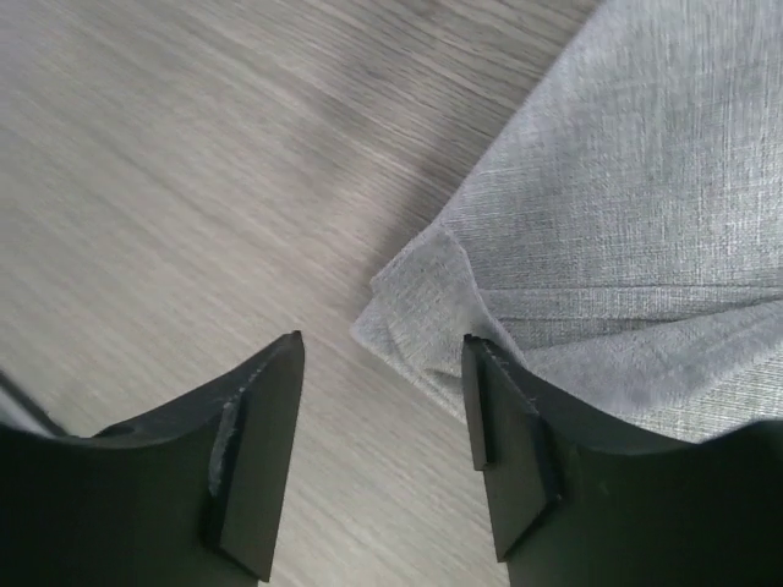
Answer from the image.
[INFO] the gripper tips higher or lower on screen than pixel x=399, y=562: higher
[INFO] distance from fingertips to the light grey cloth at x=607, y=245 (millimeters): 78
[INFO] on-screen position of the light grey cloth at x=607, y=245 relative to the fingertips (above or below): above
